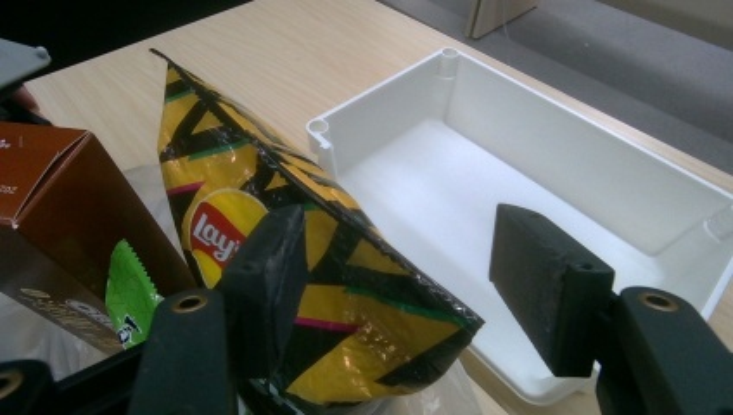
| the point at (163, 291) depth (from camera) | 0.206 m. |
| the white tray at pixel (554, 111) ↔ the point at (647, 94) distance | 1.631 m. |
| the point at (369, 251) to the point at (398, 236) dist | 0.243 m. |
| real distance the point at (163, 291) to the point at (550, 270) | 0.201 m. |
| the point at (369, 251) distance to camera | 0.101 m. |
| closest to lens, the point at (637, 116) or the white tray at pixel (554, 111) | The white tray at pixel (554, 111). |
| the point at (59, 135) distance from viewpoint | 0.145 m. |
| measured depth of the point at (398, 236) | 0.342 m. |
